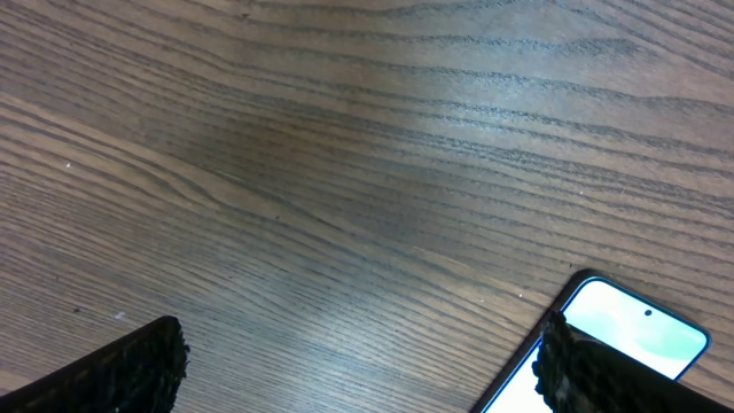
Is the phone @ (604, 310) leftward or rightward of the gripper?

right

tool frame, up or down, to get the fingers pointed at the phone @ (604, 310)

down

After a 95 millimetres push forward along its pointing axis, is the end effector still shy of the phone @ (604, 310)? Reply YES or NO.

NO

